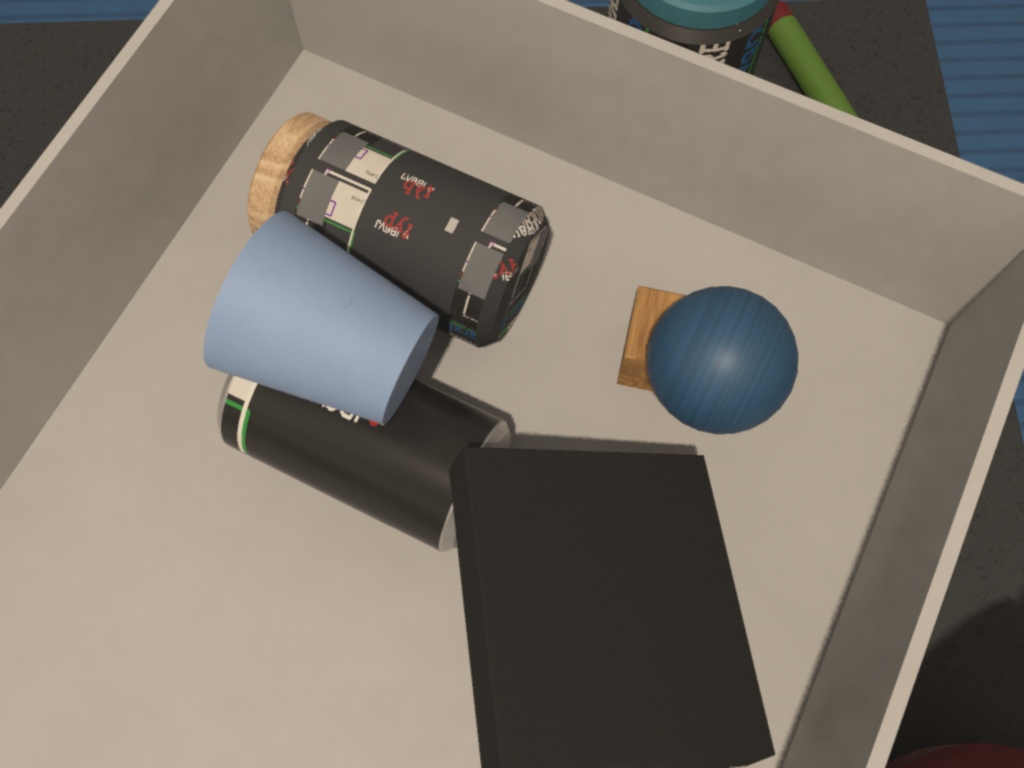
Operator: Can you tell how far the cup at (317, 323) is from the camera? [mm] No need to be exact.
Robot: 407 mm
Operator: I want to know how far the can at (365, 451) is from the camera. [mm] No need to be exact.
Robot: 453 mm
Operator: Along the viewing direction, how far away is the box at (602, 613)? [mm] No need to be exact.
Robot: 409 mm
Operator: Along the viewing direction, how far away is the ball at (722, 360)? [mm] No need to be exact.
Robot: 429 mm
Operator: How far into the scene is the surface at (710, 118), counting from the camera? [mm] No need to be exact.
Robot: 487 mm
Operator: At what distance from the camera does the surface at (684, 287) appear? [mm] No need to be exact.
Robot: 551 mm
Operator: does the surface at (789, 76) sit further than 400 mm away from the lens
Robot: yes
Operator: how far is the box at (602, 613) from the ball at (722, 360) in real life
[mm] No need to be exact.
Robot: 113 mm
